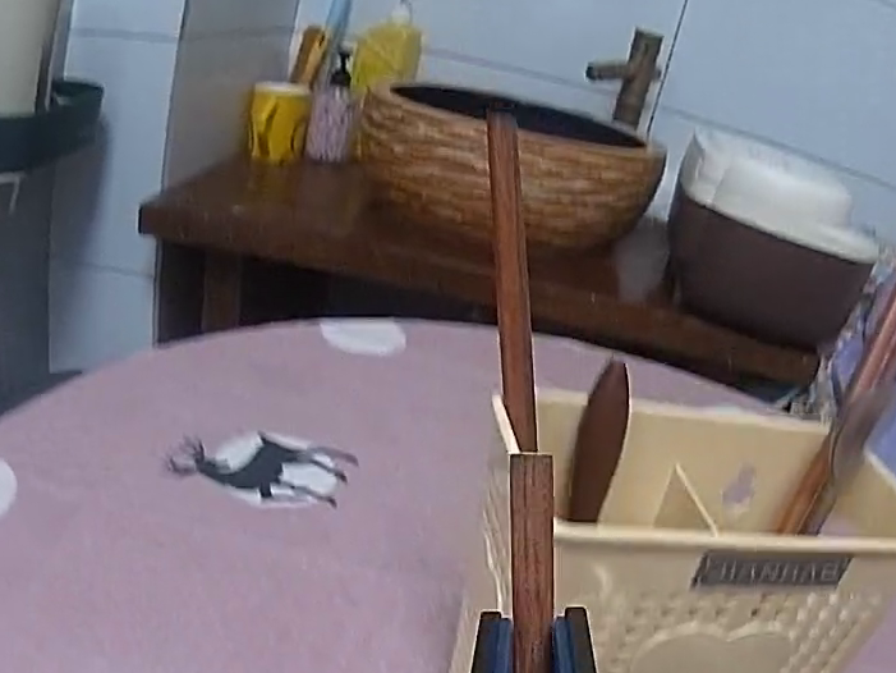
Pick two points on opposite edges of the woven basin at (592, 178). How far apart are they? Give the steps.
Actual span ≈ 35.2 cm
Opposite edges: (356, 143), (652, 197)
Span in the image = √((652 - 356)² + (197 - 143)²) = 301 px
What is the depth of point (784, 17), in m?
1.062
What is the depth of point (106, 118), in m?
0.783
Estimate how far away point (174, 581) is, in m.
0.338
